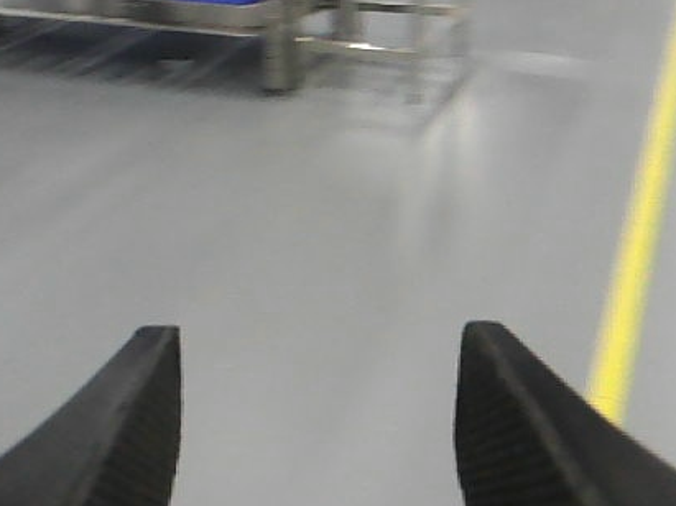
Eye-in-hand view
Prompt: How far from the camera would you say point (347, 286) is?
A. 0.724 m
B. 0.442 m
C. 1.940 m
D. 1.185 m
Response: C.

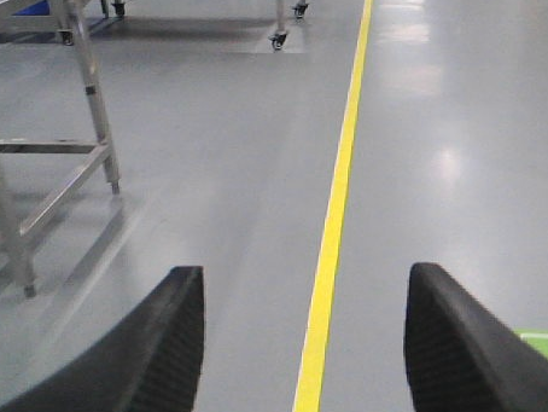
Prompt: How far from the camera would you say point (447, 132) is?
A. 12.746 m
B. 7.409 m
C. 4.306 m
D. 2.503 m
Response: D.

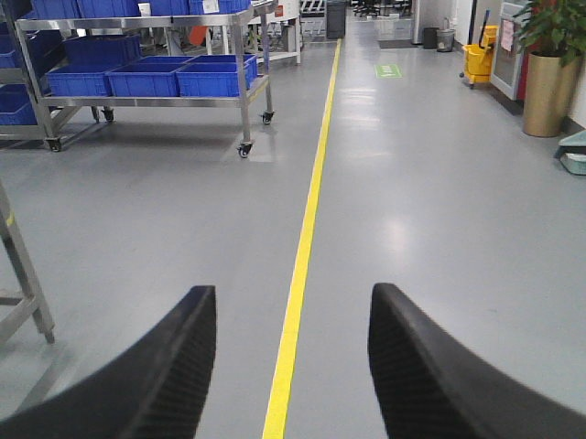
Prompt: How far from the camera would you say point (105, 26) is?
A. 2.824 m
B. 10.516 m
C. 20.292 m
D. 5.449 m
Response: A.

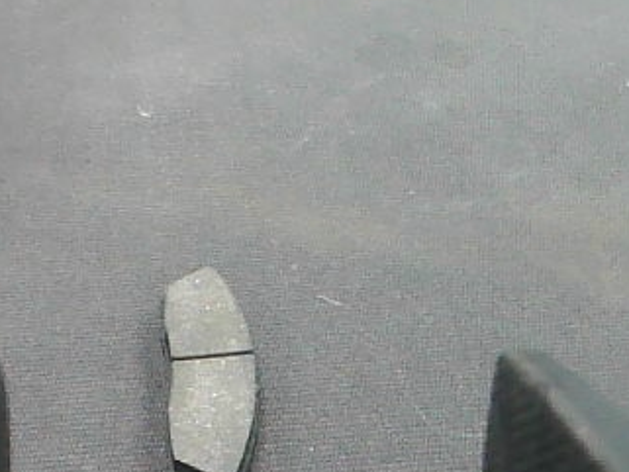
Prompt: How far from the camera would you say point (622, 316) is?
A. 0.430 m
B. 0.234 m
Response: A.

